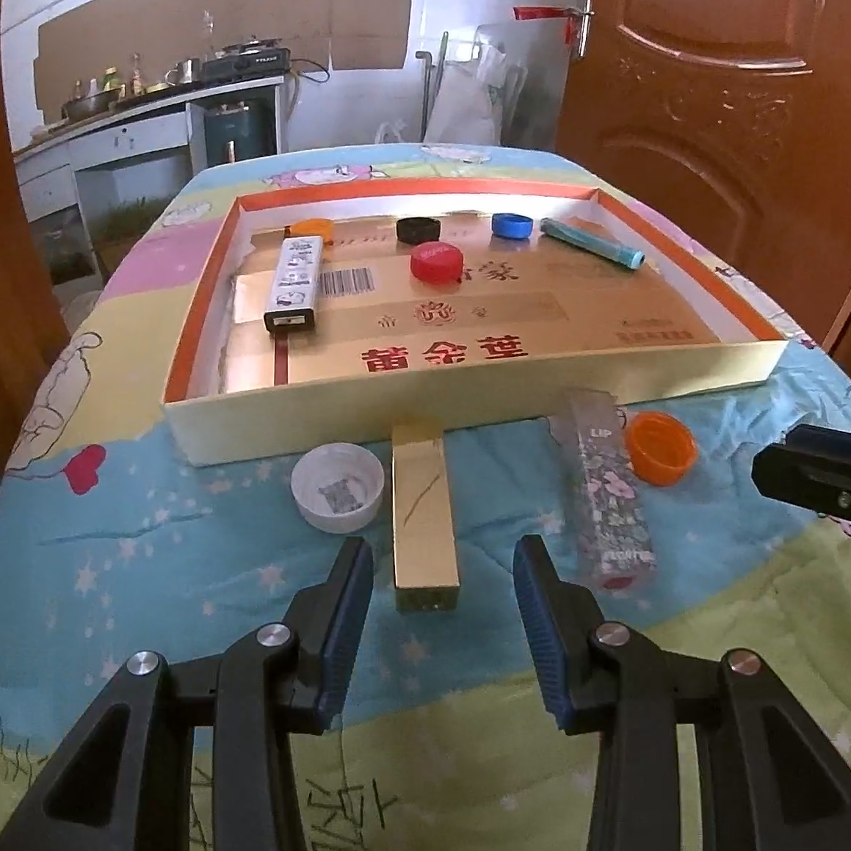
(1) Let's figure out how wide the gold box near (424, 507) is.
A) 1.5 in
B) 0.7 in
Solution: B
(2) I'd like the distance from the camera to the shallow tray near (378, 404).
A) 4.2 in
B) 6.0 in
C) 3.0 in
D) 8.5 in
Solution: B
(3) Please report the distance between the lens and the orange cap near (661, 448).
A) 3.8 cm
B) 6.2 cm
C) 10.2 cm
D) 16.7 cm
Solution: D
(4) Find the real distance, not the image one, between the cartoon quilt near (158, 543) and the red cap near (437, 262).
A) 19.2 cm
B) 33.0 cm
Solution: A
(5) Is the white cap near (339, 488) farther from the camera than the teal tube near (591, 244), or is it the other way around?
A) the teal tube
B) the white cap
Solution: A
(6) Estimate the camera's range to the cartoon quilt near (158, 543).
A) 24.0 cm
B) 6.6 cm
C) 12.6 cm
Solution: C
